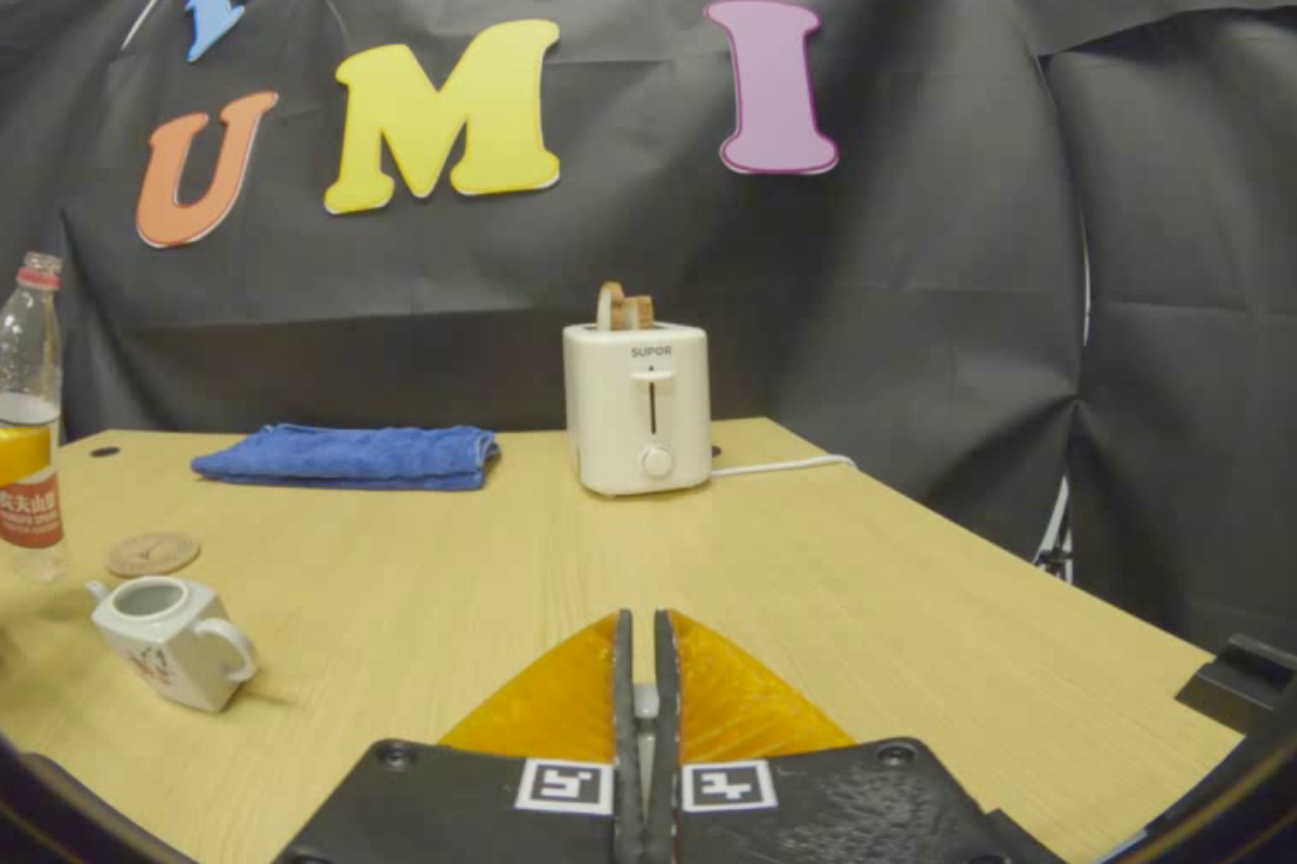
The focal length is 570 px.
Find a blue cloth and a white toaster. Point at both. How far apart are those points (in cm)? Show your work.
Blue cloth: pixel (296, 455), depth ≈ 56.8 cm
White toaster: pixel (639, 370), depth ≈ 49.6 cm
Offset in the image plane ≈ 40.7 cm
Depth offset = 56.8 − 49.6 = 7.2 cm
Total distance = √(offset in the image plane² + depth offset²) = √(40.7² + 7.2²) = 41.3 cm
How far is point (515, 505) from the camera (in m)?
0.503
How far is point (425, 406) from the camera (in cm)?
78.1
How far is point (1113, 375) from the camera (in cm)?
57.8
